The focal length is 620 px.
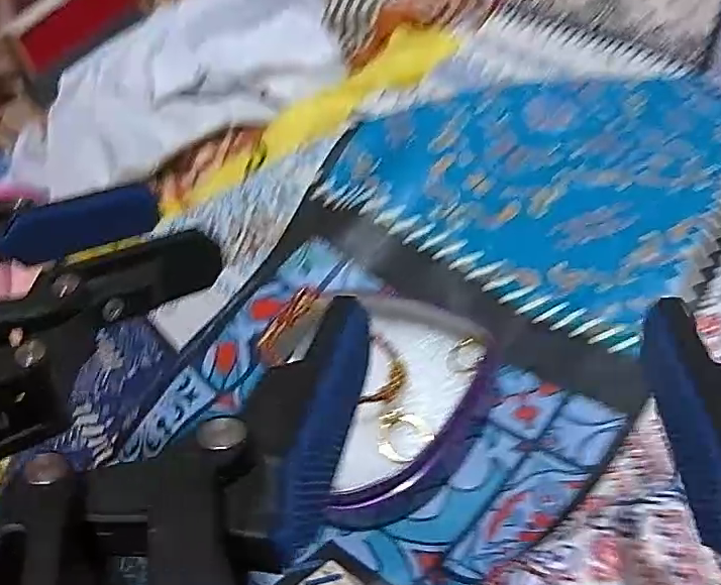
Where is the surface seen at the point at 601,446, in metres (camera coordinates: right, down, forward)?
(0.095, 0.067, 0.239)

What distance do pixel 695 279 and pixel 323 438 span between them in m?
0.242

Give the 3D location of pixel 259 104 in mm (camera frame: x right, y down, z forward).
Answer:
(-127, -218, 719)

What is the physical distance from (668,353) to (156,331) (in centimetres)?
34.2

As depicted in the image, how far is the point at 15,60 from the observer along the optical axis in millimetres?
1050

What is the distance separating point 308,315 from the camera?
0.921 ft

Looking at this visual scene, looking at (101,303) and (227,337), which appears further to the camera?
(227,337)

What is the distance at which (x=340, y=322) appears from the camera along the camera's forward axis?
0.354 feet

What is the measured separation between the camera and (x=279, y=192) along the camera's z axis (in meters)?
0.380

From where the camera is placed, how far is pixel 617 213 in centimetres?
30.5

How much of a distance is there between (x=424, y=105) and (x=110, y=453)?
0.901 feet

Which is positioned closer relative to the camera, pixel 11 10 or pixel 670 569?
pixel 670 569

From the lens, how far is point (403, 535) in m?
0.236

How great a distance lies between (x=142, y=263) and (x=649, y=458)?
7.80 inches

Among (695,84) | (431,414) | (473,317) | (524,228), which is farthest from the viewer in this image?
(695,84)

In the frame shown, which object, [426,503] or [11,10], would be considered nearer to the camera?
[426,503]

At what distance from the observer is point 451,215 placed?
12.74 inches

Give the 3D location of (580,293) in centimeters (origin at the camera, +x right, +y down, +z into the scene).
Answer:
(10.5, 0.2, 28.9)

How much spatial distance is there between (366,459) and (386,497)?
0.018m

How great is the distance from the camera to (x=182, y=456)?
0.264 feet

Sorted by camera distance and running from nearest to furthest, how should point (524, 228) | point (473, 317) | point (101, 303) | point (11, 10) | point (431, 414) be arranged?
point (101, 303), point (431, 414), point (473, 317), point (524, 228), point (11, 10)

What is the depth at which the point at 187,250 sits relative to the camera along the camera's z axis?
155mm

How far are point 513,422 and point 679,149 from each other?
0.662ft
